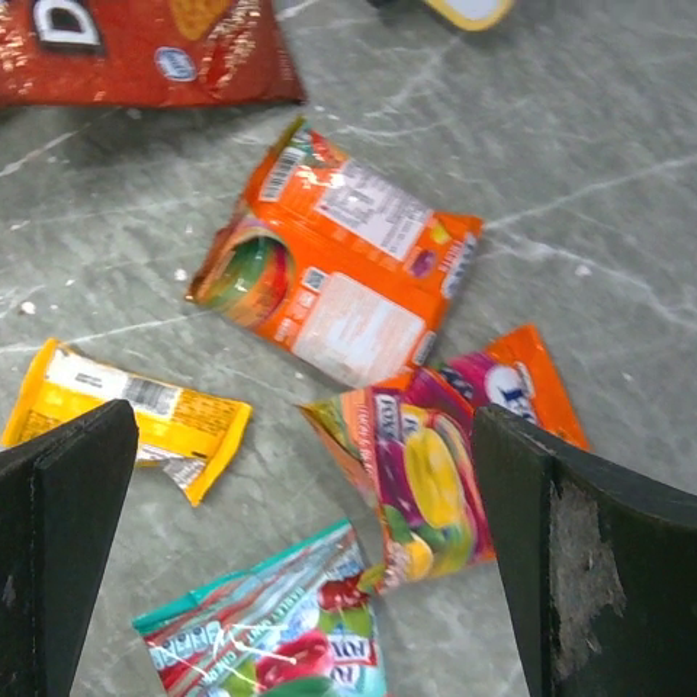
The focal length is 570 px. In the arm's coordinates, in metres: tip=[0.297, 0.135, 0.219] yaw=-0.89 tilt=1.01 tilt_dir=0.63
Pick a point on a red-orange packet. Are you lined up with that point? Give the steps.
Red-orange packet: pixel (398, 443)
Spot straight below the gripper: (290, 414)
Error right in the image ≈ 0.056 m
Error up in the image ≈ -0.016 m
Image right, in the arm's axes = (cos(yaw), sin(yaw)) = (cos(-0.89), sin(-0.89)) = (0.629, -0.777)
Image up, in the arm's axes = (-sin(yaw), cos(yaw)) = (0.777, 0.629)
Move = error right × image right + error up × image up = 0.056 × (0.629, -0.777) + (-0.016) × (0.777, 0.629) = (0.023, -0.054) m
New position = tip + move = (0.297, 0.135) + (0.023, -0.054) = (0.320, 0.081) m
Length of the move = √(0.023² + (-0.054)²) = 0.059 m
Lined up (within 0.02 m)? 0.059 ≥ 0.02, so no
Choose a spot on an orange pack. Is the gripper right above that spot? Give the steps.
Orange pack: pixel (331, 262)
Spot straight below the gripper: (290, 414)
Error right in the image ≈ 0.021 m
Error up in the image ≈ 0.088 m
Image right, in the arm's axes = (cos(yaw), sin(yaw)) = (cos(-0.89), sin(-0.89)) = (0.629, -0.777)
Image up, in the arm's axes = (-sin(yaw), cos(yaw)) = (0.777, 0.629)
Move = error right × image right + error up × image up = 0.021 × (0.629, -0.777) + 0.088 × (0.777, 0.629) = (0.082, 0.039) m
New position = tip + move = (0.297, 0.135) + (0.082, 0.039) = (0.379, 0.174) m
Length of the move = √(0.082² + 0.039²) = 0.091 m
Lined up (within 0.02 m)? 0.091 ≥ 0.02, so no
